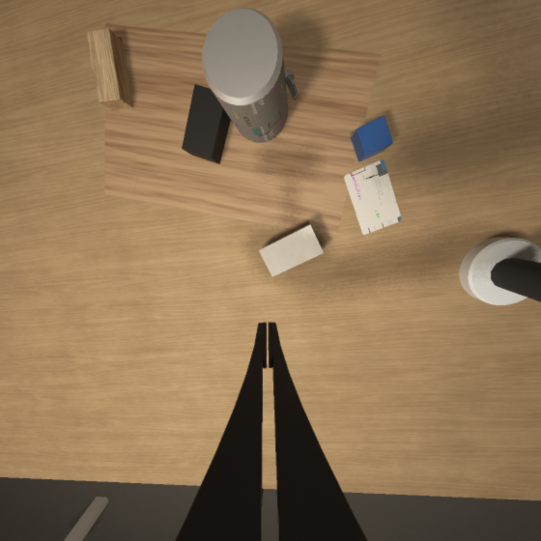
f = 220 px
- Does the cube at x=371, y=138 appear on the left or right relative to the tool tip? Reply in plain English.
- I'd say right.
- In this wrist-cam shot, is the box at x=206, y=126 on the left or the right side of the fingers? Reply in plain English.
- Left, I think.
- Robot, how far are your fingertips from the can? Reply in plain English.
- Around 220 millimeters to the can.
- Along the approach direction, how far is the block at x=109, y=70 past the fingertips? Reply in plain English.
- The block at x=109, y=70 is 304 millimeters ahead.
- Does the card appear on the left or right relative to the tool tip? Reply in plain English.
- Hmm, right.
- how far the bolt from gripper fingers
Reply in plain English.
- That's about 311 millimeters.
